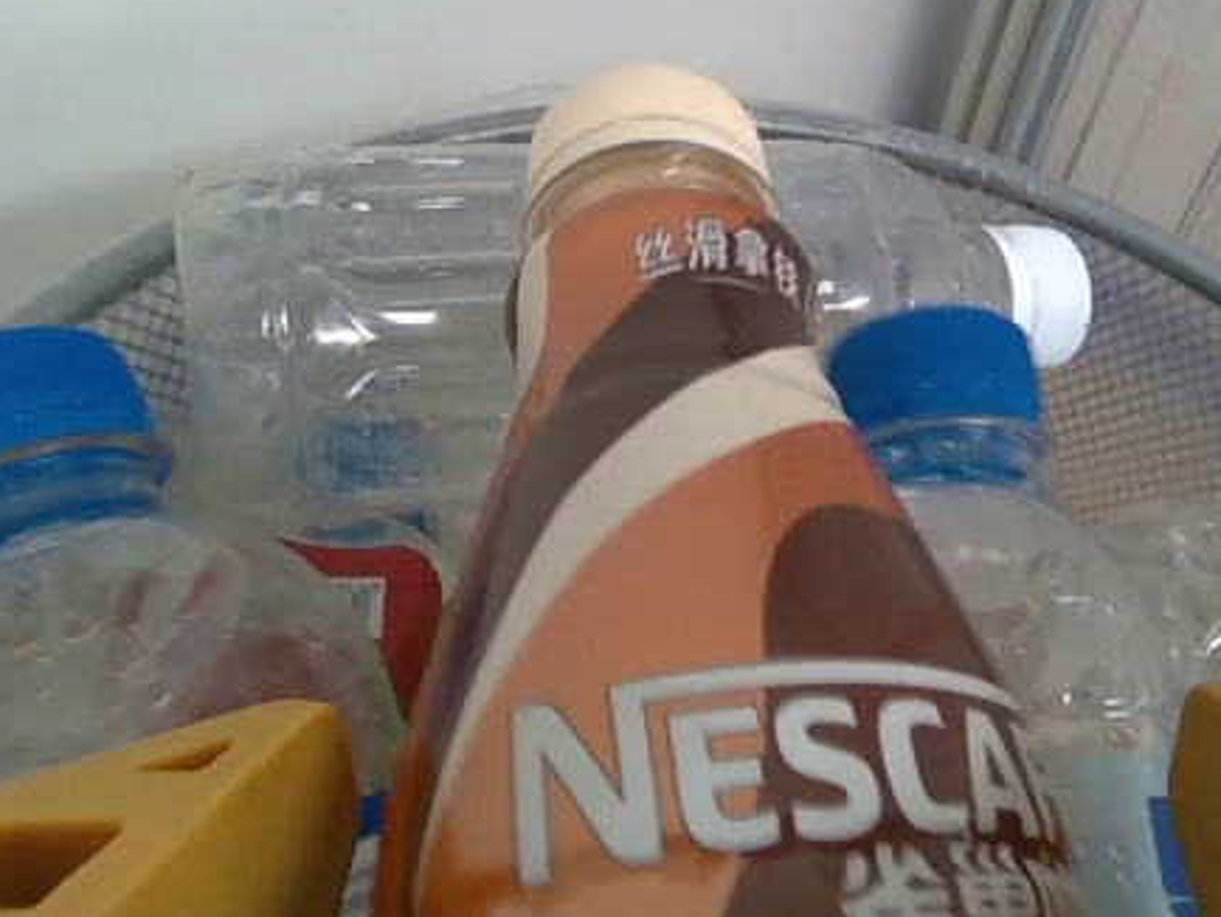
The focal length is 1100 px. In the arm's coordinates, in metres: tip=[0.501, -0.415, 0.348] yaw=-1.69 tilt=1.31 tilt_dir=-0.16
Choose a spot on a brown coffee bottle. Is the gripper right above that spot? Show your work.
Brown coffee bottle: pixel (690, 490)
Going straight down, the gripper lands at: (755, 739)
Gap right in the picture: about -0.009 m
Gap up in the picture: about 0.008 m
Picture right, in the arm's axes = (cos(yaw), sin(yaw)) = (cos(-1.69), sin(-1.69)) = (-0.119, -0.993)
Picture up, in the arm's axes = (-sin(yaw), cos(yaw)) = (0.993, -0.119)
Move = gap right * picture right + gap up * picture up = -0.009 * (-0.119, -0.993) + 0.008 * (0.993, -0.119) = (0.009, 0.008) m
New position = tip + move = (0.501, -0.415) + (0.009, 0.008) = (0.510, -0.407) m
Distance to move = sqrt(0.009^2 + 0.008^2) = 0.012 m
Lined up (within 0.02 m)? 0.012 < 0.02, so yes
